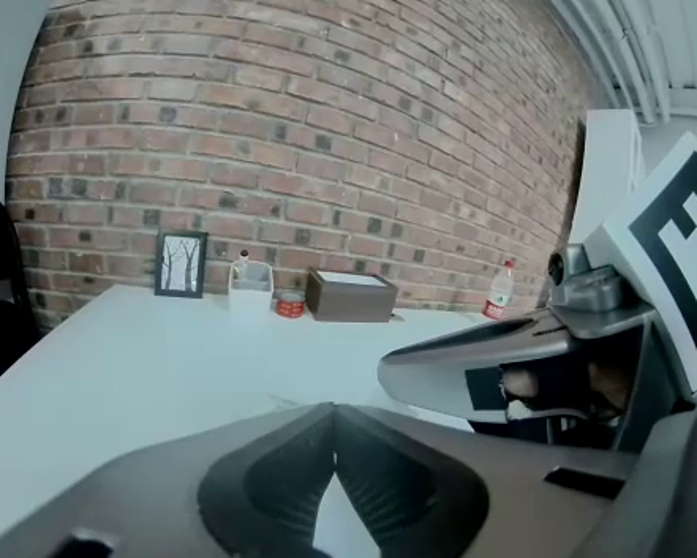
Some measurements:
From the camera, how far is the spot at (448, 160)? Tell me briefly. Roughly 67.0 centimeters.
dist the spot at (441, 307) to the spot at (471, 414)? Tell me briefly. Roughly 80.9 centimeters.
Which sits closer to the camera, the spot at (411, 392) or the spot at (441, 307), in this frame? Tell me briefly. The spot at (411, 392) is nearer.
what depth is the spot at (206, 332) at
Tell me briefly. About 37.3 centimeters.
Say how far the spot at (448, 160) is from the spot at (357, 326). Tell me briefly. Close to 56.6 centimeters.
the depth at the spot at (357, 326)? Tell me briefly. 55.0 centimeters from the camera.
